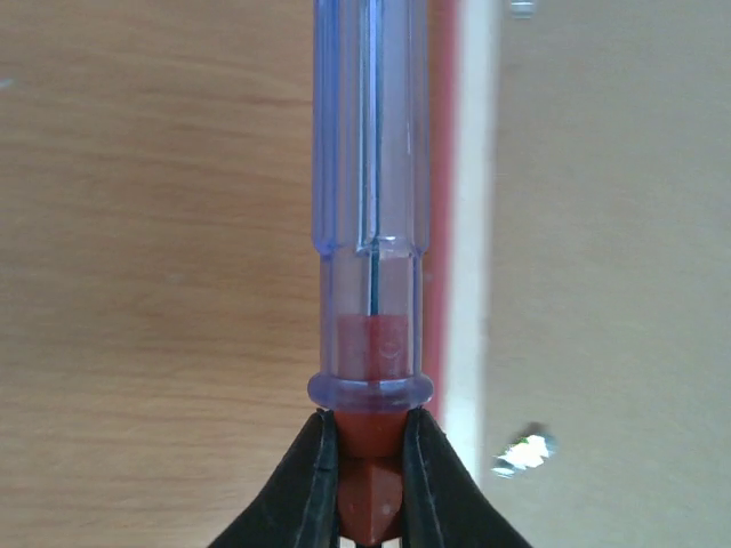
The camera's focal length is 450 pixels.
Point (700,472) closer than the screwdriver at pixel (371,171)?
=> no
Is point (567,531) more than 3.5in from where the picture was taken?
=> yes
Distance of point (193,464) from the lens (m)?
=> 0.152m
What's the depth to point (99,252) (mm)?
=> 151mm
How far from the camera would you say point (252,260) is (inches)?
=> 6.4in
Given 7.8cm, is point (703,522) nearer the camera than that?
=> no
